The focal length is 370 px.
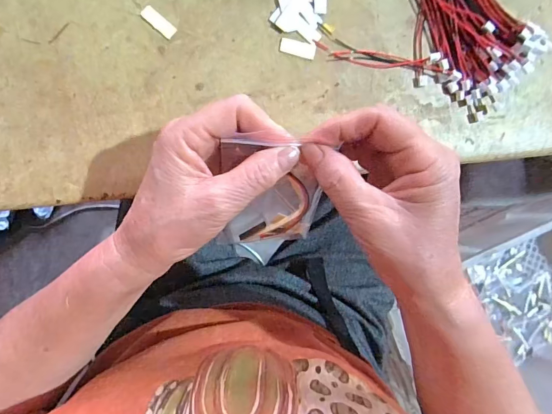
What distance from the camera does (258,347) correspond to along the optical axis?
0.996 feet

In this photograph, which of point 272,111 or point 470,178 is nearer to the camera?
point 272,111

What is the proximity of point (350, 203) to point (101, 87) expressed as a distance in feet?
0.660

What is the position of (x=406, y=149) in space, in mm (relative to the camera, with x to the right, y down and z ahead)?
(67, -30, 203)

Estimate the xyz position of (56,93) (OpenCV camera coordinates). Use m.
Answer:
(-0.164, -0.084, 0.257)

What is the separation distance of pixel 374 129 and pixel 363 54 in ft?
0.436

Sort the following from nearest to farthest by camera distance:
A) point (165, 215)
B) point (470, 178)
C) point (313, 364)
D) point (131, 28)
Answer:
point (165, 215), point (131, 28), point (313, 364), point (470, 178)

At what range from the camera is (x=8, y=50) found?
0.813ft

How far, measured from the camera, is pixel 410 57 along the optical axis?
1.042 feet

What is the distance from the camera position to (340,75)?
305 millimetres

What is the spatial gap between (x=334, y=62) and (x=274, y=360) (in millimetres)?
244

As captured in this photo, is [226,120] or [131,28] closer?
[226,120]

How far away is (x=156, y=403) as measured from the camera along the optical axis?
234 millimetres

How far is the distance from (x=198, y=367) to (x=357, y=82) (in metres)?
0.255

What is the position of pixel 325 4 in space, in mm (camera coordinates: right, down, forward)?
(38, -162, 299)

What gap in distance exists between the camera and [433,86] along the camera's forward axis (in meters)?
0.323

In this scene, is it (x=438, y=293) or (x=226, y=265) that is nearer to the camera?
(x=438, y=293)

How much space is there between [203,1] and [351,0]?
0.120m

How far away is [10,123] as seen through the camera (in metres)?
0.249

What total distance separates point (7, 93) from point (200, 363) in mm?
245

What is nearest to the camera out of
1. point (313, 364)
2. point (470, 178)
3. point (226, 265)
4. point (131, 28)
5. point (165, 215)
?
point (165, 215)

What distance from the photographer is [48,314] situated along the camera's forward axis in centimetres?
23.2

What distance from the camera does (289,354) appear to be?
30.8 centimetres
